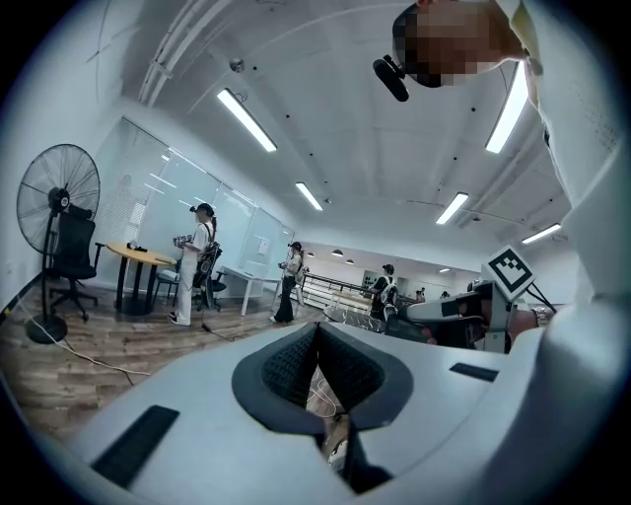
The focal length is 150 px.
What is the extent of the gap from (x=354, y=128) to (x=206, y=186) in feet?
11.06

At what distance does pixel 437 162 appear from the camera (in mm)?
2542

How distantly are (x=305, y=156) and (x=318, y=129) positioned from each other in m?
0.90

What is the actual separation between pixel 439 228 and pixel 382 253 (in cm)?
219.3

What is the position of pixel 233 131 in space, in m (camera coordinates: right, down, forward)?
(-1.936, -2.783, 2.713)

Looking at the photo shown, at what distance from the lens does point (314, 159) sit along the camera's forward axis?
12.415 ft

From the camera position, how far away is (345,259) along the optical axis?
715.3 centimetres

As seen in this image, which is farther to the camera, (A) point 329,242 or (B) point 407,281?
(B) point 407,281

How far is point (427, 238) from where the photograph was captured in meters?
4.24

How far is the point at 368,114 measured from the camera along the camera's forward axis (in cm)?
218.0

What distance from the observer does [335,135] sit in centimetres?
288.1

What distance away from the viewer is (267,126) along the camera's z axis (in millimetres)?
2609

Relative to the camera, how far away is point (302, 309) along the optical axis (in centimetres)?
465.5

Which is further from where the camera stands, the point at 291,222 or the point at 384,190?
the point at 291,222

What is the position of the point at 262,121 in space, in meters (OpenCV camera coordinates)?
(-1.105, -2.699, 2.485)

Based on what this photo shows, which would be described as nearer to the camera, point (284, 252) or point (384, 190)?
point (384, 190)

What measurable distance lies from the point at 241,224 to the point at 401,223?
5.04m
